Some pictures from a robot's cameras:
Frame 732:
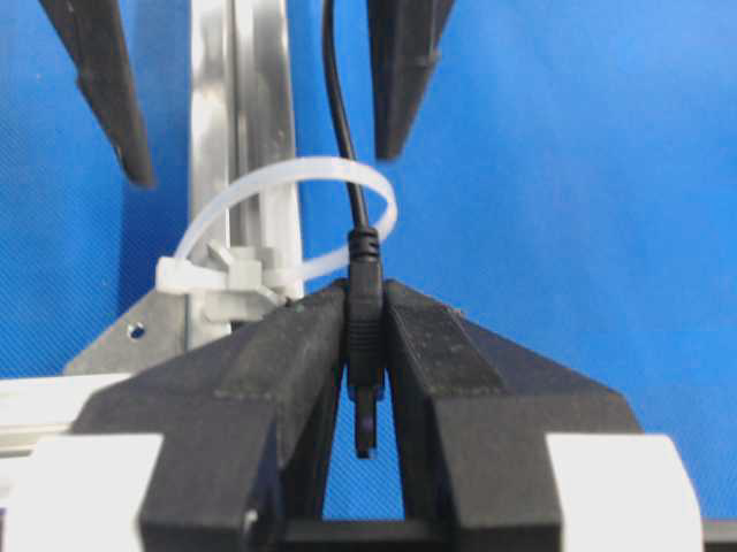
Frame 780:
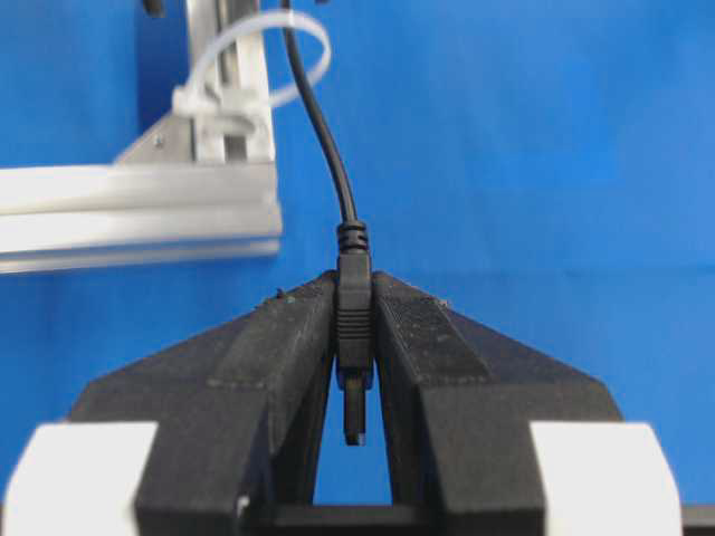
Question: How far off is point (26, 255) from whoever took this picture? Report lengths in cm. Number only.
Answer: 24.2

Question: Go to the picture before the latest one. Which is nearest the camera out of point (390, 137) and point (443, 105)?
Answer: point (390, 137)

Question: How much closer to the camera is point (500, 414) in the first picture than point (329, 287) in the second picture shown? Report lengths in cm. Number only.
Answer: 6.9

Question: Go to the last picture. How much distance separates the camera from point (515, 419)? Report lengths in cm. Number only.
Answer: 7.0

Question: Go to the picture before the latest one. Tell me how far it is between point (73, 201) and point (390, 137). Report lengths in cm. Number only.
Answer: 11.6

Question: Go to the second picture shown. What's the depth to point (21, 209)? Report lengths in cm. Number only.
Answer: 24.3

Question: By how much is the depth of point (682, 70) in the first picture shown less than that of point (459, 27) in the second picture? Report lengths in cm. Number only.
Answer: 5.8

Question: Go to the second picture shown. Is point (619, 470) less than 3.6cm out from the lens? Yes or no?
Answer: No.

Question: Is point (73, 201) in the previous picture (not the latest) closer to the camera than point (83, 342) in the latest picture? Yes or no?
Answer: Yes.

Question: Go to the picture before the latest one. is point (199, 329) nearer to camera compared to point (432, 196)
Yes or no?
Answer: Yes.

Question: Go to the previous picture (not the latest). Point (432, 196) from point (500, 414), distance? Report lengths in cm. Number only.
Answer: 16.9

